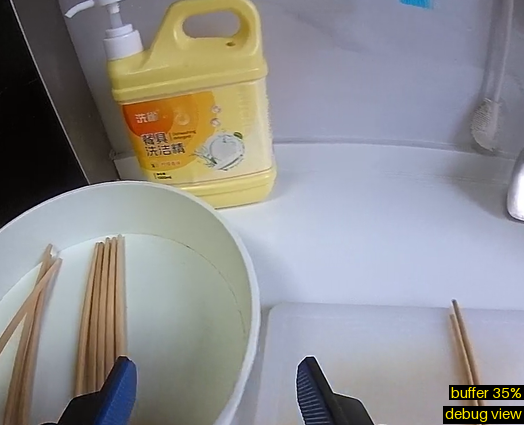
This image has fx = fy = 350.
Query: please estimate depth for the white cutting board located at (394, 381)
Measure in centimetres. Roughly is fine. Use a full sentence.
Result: The camera sees the white cutting board located at (394, 381) at a depth of 22 centimeters.
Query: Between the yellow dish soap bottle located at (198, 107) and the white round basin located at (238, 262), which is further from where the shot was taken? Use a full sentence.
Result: Given the white round basin located at (238, 262) and the yellow dish soap bottle located at (198, 107), the farther one from the lens is the yellow dish soap bottle.
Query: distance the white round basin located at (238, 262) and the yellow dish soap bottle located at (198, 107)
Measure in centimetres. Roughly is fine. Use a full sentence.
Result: Between the white round basin located at (238, 262) and the yellow dish soap bottle located at (198, 107), the distance is 15 centimeters.
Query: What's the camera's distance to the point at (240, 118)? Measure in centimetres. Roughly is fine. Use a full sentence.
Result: The photo places the point at (240, 118) at a depth of 31 centimeters.
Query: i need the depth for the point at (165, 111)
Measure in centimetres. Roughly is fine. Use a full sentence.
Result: The distance between the camera and the point at (165, 111) comes out to 30 centimeters.
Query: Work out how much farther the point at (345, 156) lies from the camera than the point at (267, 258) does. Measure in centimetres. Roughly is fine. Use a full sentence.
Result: Depth-wise, the point at (345, 156) exceeds the point at (267, 258) by 9 centimeters.
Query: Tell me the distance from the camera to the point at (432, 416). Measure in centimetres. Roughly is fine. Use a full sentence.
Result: In this image, the depth of the point at (432, 416) is roughly 19 centimeters.
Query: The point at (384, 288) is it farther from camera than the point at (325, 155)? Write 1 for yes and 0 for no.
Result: 0
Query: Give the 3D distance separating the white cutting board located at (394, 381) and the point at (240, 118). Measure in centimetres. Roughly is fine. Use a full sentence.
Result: The distance of the white cutting board located at (394, 381) from the point at (240, 118) is about 25 centimeters.
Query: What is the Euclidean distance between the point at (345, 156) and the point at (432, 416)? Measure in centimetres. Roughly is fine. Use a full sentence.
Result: The point at (345, 156) and the point at (432, 416) sit about 30 centimeters from each other.
